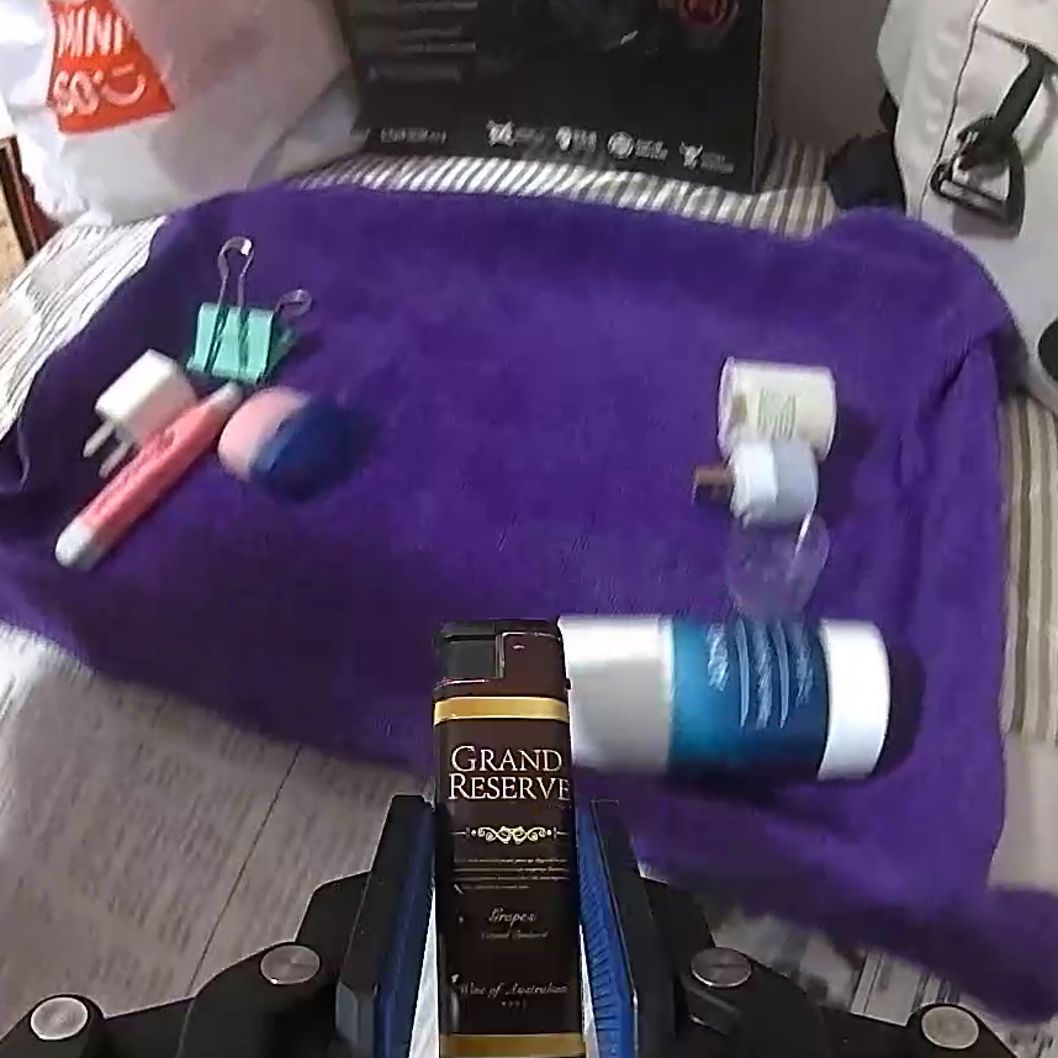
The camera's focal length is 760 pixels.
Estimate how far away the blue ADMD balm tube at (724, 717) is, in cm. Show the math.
True size ≈ 3.3 cm
Edges: (724, 773), (726, 620)
Size in the image = √((726 - 724)² + (773 - 620)²) = 153 px
Depth = focal length · true size / size in the image = 760 · 3.3 / 153 = 16.4 cm
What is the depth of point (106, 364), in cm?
26.7
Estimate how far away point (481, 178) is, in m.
0.339
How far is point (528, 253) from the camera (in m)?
0.268
